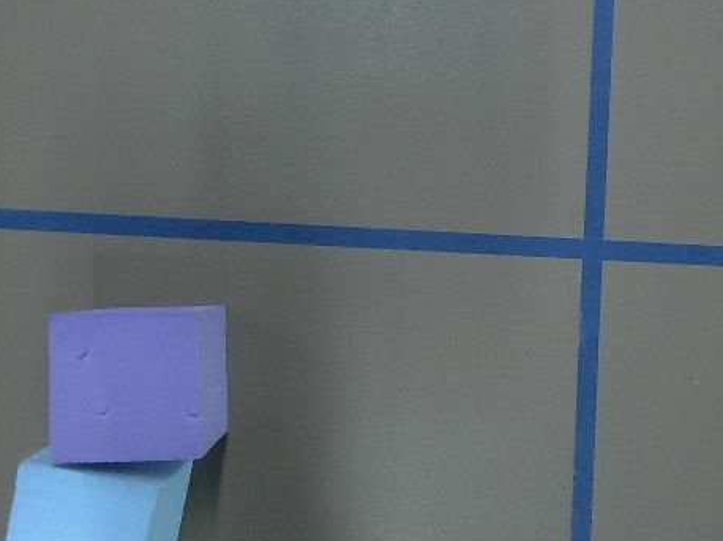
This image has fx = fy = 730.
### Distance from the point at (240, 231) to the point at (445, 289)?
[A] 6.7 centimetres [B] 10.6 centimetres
B

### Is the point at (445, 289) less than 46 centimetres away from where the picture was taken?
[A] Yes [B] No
A

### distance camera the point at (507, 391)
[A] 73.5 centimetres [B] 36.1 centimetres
B

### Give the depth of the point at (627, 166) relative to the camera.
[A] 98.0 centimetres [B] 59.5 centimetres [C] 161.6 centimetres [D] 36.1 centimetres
D

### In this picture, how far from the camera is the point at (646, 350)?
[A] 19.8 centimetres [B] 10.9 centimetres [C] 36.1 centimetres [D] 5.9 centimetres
C

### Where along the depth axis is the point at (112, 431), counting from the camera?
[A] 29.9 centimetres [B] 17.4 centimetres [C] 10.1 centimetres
A

